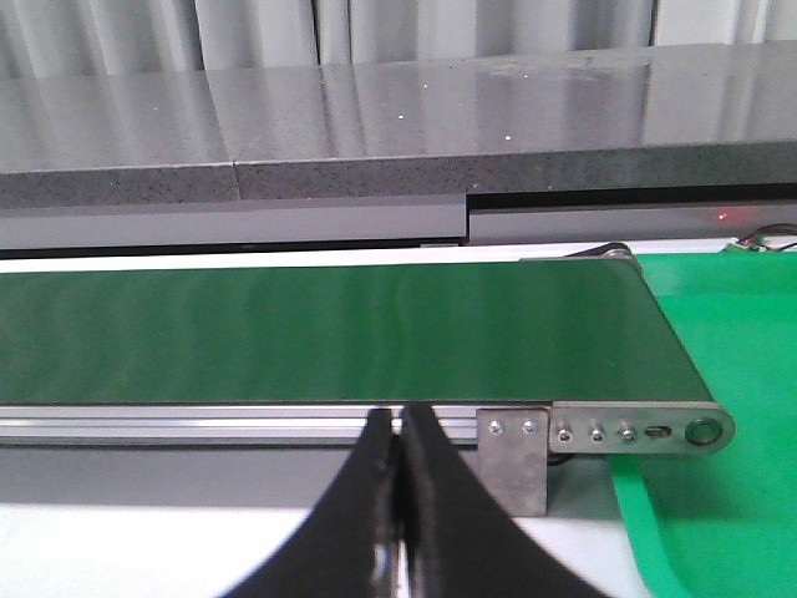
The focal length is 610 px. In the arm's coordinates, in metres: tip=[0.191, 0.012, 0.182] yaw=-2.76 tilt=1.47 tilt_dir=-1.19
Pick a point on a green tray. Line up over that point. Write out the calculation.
Green tray: at (735, 498)
Spot straight below the gripper: below the picture
Error right in the picture ≈ 0.161 m
Error up in the picture ≈ 0.144 m
Picture right, in the arm's axes = (cos(yaw), sin(yaw)) = (cos(-2.76), sin(-2.76)) = (-0.928, -0.372)
Picture up, in the arm's axes = (-sin(yaw), cos(yaw)) = (0.372, -0.928)
Move = error right × picture right + error up × picture up = 0.161 × (-0.928, -0.372) + 0.144 × (0.372, -0.928) = (-0.096, -0.194) m
Goal = tip + move = (0.191, 0.012) + (-0.096, -0.194) = (0.095, -0.182) m
Distance to move = √((-0.096)² + (-0.194)²) = 0.216 m
Lined up before moving (within 0.02 m)? 0.216 ≥ 0.02, so no
